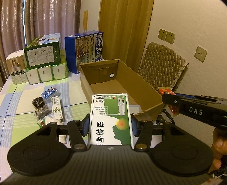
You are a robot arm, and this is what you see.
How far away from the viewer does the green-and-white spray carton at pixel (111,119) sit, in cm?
13.4 cm

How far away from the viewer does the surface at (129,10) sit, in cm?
68.3 cm

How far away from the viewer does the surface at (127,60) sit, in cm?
102.0 cm

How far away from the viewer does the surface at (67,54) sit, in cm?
58.2 cm

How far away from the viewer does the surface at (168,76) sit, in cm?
74.4 cm

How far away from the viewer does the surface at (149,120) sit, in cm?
36.5 cm

